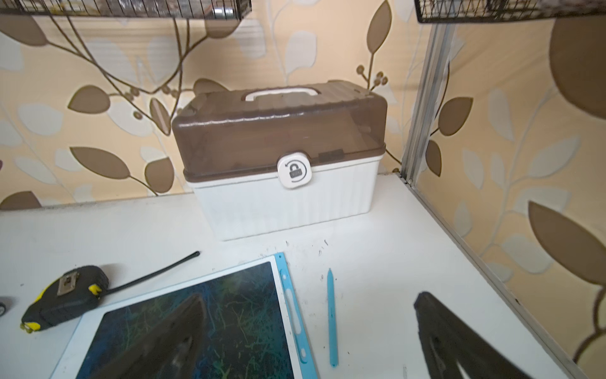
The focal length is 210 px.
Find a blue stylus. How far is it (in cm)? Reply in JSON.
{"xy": [331, 315], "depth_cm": 27.8}
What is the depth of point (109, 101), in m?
0.43
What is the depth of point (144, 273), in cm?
34.7
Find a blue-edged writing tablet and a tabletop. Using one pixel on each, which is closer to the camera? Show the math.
Blue-edged writing tablet: pixel (249, 312), depth ≈ 28.7 cm
Tabletop: pixel (377, 230), depth ≈ 39.9 cm
Comparison: 28.7 < 39.9
Closer: blue-edged writing tablet
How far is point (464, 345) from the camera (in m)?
0.07
